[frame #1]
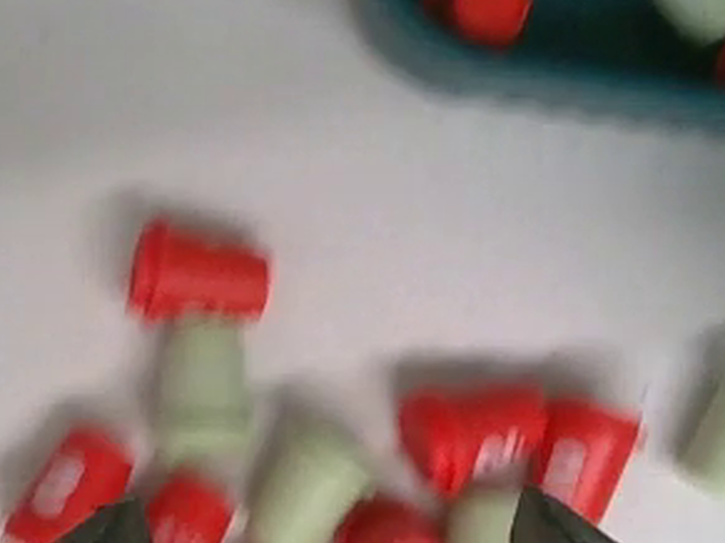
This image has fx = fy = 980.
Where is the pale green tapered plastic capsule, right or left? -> left
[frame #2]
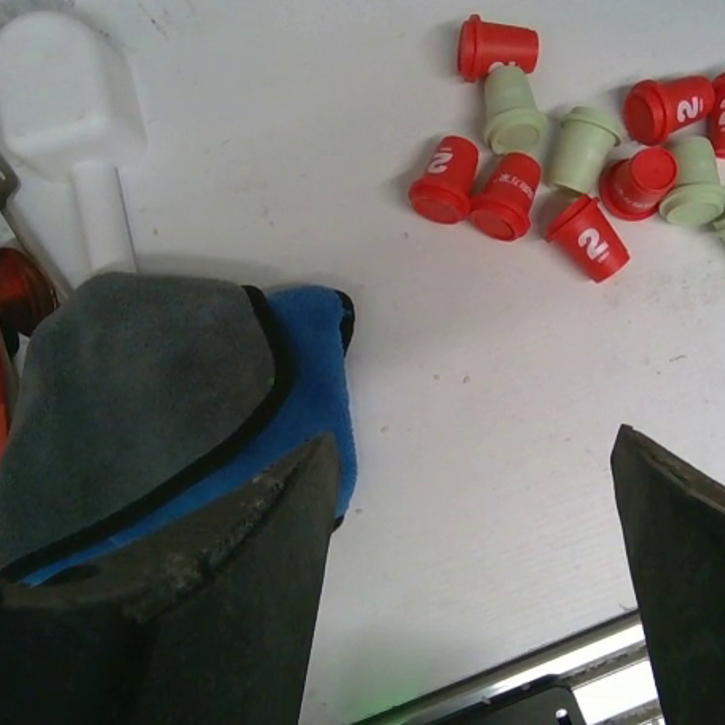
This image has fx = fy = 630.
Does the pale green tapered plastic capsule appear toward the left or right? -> right
